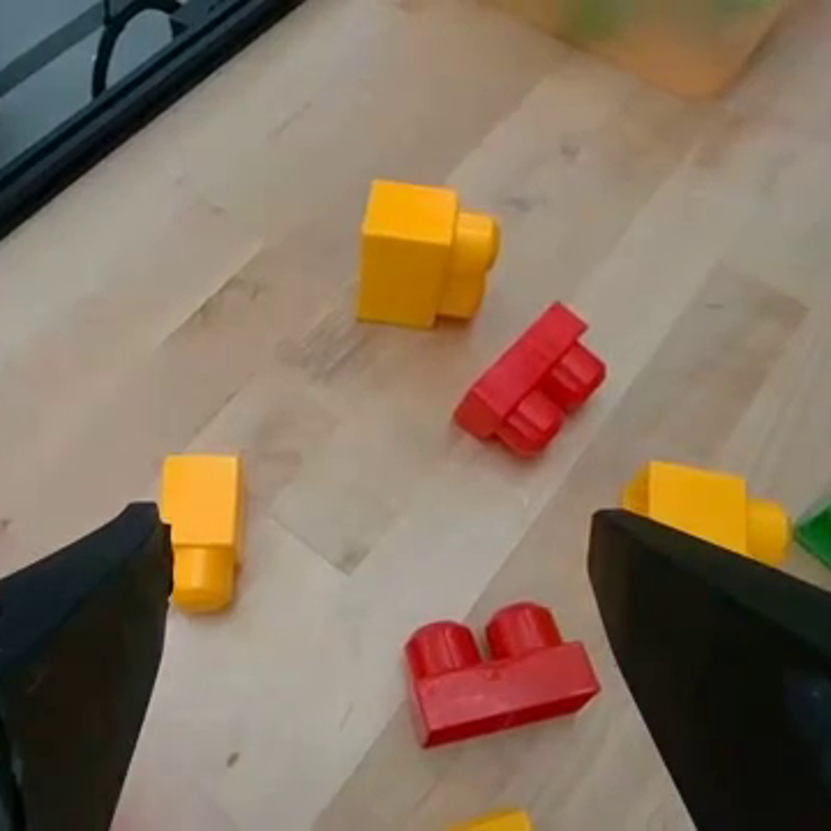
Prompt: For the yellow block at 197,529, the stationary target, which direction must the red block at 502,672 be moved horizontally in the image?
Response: left

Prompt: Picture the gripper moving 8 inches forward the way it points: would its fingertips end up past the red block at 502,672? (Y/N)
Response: Y

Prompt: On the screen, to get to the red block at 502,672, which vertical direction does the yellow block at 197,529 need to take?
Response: down

